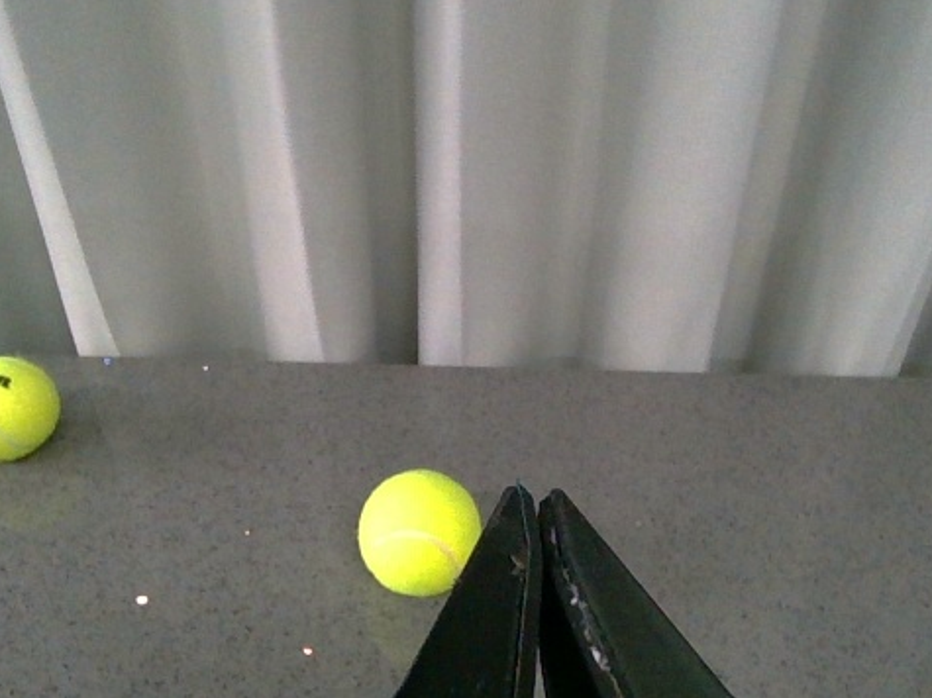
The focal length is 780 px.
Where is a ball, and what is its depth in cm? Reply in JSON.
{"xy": [420, 526], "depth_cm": 41.1}
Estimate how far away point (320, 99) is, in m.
0.52
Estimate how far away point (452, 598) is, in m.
0.08
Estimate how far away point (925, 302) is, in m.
0.63
